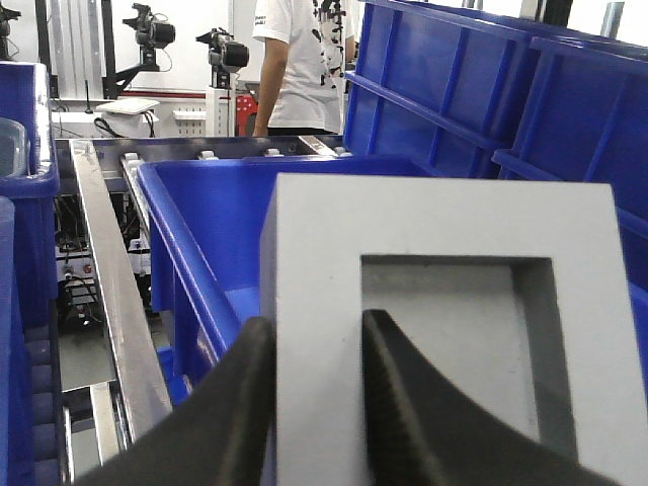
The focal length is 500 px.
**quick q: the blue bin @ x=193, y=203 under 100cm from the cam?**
Yes.

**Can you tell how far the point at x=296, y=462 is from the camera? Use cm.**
10.2cm or so.

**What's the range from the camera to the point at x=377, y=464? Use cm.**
The camera is 10.3cm from the point at x=377, y=464.

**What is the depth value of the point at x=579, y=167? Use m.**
0.622m, roughly.

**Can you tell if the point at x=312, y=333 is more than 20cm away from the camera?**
No.

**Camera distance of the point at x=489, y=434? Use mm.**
About 70mm from the camera.

